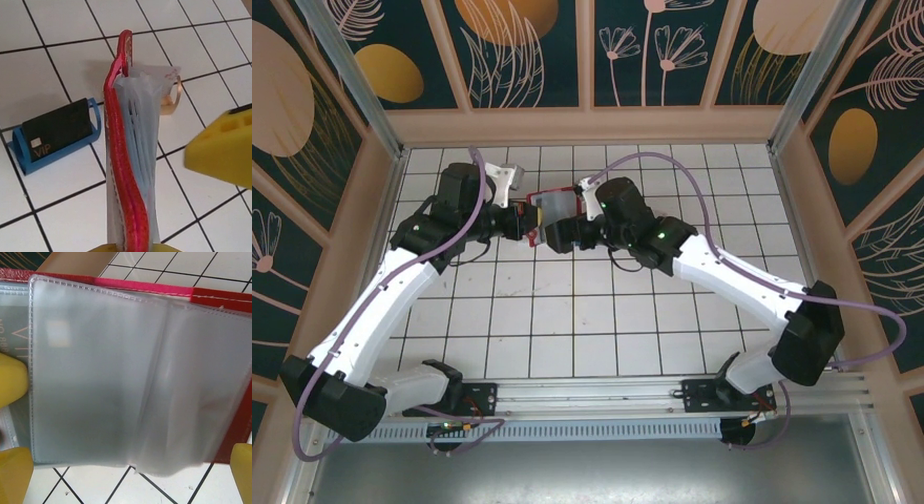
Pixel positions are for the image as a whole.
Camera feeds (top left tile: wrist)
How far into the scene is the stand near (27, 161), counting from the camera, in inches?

13.8 inches

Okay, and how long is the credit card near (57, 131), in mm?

79 millimeters

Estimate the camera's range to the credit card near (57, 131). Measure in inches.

14.6 inches

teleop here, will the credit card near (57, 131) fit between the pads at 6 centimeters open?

yes

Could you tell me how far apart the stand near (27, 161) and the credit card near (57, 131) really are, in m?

0.048 meters

